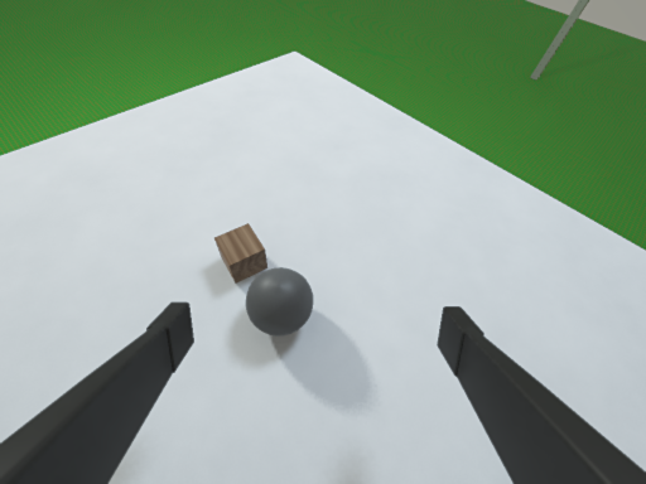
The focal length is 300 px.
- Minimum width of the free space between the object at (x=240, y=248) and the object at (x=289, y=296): 1.6 cm
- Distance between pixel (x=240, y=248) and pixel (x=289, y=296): 5.7 cm
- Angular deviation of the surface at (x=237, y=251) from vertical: 90°
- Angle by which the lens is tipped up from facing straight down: 35°
